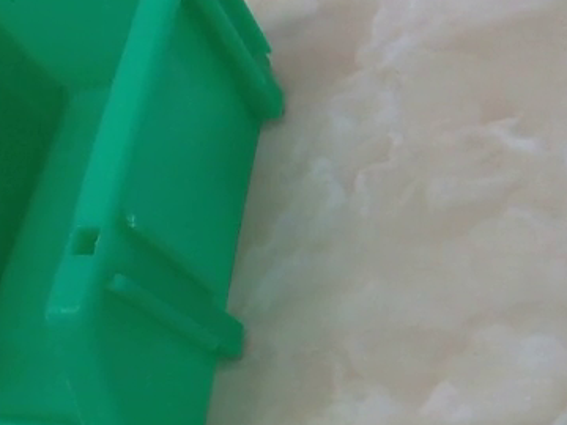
### Depth to the green bin @ 163,153, please.
16.4 centimeters.

### How much is the distance from the spot at pixel 301,19 to the green bin @ 163,153?
11.9 centimeters.

### quick q: the spot at pixel 501,284 under 31 centimeters from the cam?
Yep.

### Is the spot at pixel 301,19 more remote from the camera than the spot at pixel 207,336?
Yep.

